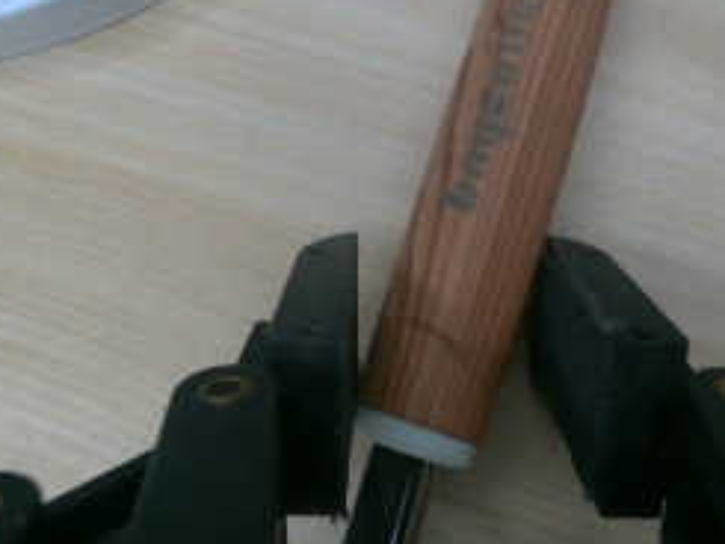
**Measured from the camera, is the spot at column 22, row 113 farther than the wooden handle at column 507, row 143?**
yes

**Estimate the camera's range to the spot at column 211, row 140. Give it in m. Use a full sentence.**
Judging by eye, the spot at column 211, row 140 is 0.125 metres from the camera.

**I'm checking: the spot at column 463, row 400 further than 0.11 metres from the camera?**
no

**I'm checking: the spot at column 578, row 524 further than 0.3 metres from the camera?**
no

**The spot at column 285, row 261 — depth (m)? Use a full sentence.**
The range from the camera to the spot at column 285, row 261 is 0.119 metres.

**please estimate depth for the spot at column 190, row 338
Give it in m. Use a full sentence.**
The camera is separated from the spot at column 190, row 338 by 0.121 metres.

**Check whether the distance from the camera to the spot at column 525, row 456 exceeds 0.04 metres.**
yes

